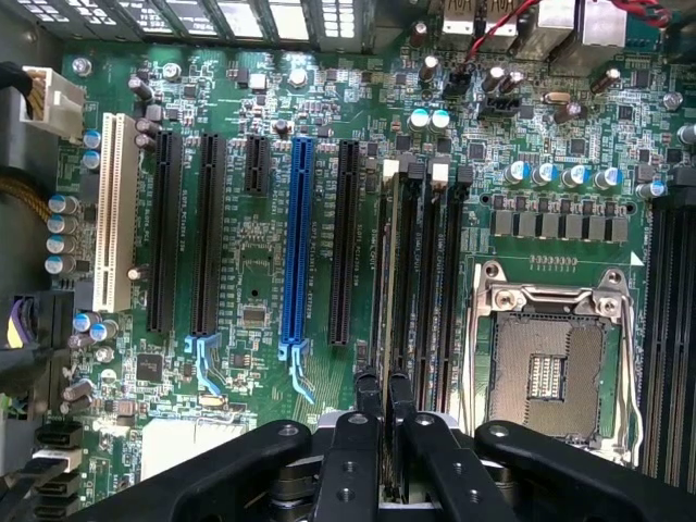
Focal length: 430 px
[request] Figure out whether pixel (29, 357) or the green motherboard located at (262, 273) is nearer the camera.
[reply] Pixel (29, 357)
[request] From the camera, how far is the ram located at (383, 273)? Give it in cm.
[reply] About 19.3 cm
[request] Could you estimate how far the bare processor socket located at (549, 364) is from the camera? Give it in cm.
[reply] About 19.2 cm
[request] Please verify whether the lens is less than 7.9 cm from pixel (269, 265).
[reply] No
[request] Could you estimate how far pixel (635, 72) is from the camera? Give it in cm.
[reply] About 19.1 cm
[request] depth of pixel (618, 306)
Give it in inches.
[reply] About 7.4 in
